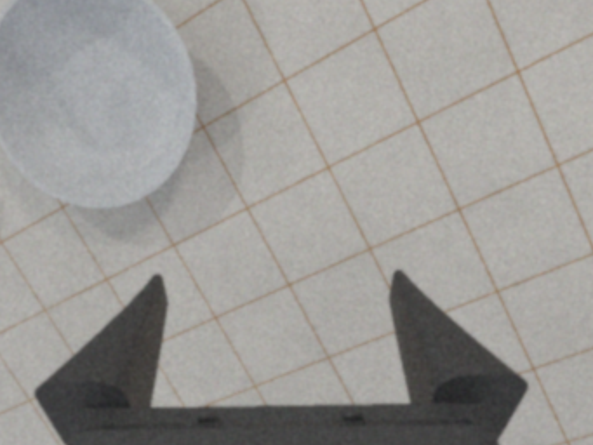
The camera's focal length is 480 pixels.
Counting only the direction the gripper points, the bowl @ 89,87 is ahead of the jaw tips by sixteen centimetres.
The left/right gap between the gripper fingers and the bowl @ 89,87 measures eleven centimetres left.
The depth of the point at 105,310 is thirty-three centimetres.
